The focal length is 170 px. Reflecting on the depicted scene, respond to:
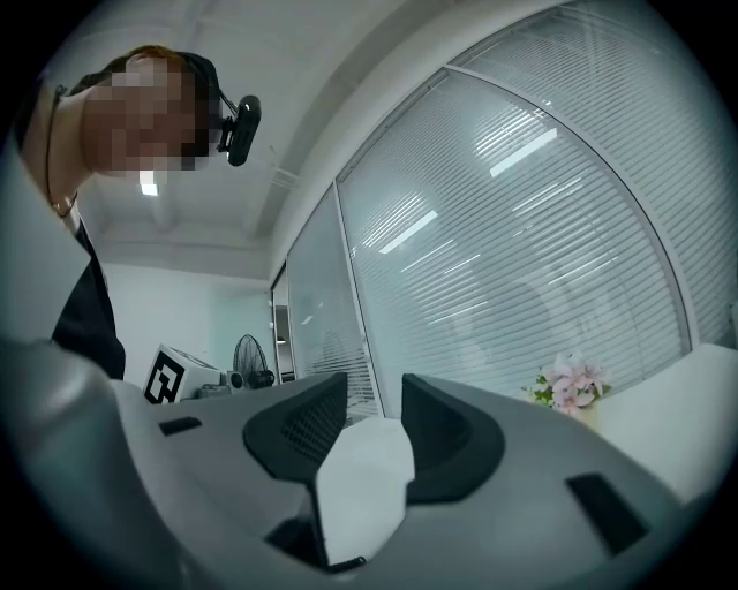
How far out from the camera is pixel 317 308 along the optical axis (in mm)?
1165

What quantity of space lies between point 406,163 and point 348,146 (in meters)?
0.657

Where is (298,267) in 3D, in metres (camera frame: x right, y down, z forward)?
(-0.688, -0.213, 1.534)

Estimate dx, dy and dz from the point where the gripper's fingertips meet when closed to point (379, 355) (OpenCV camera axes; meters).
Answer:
(0.040, 0.229, 0.627)

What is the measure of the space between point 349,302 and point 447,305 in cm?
51.1

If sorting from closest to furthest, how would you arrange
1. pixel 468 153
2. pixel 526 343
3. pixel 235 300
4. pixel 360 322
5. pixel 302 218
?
pixel 526 343, pixel 468 153, pixel 360 322, pixel 302 218, pixel 235 300

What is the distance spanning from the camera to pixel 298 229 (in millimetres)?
1622

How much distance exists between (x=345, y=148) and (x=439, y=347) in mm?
1457

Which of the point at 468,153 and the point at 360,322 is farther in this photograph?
the point at 360,322

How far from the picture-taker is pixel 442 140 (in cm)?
58.4

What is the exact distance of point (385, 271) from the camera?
757 millimetres

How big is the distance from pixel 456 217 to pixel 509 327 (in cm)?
39.5

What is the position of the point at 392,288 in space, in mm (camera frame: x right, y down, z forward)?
(84, -9, 723)

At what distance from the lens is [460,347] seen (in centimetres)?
50.5

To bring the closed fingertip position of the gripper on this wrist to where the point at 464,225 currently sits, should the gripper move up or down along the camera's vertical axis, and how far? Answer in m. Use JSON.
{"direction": "up", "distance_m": 0.272}

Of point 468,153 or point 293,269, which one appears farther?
point 293,269

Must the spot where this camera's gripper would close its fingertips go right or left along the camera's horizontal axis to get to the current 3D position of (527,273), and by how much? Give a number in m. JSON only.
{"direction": "right", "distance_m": 0.428}

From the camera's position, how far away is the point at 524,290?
1.268 ft

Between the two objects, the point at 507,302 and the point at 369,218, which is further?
the point at 369,218

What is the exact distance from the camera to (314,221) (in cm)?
137.6

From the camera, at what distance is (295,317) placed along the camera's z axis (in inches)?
57.95

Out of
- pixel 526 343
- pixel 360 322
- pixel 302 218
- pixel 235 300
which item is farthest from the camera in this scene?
pixel 235 300

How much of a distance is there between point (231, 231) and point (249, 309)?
1407 mm

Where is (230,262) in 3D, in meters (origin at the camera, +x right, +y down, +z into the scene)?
(-2.280, -0.461, 2.324)

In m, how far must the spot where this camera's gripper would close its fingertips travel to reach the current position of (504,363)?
0.508

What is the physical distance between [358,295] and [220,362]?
2.217 meters

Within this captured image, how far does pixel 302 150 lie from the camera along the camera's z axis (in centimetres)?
171.2
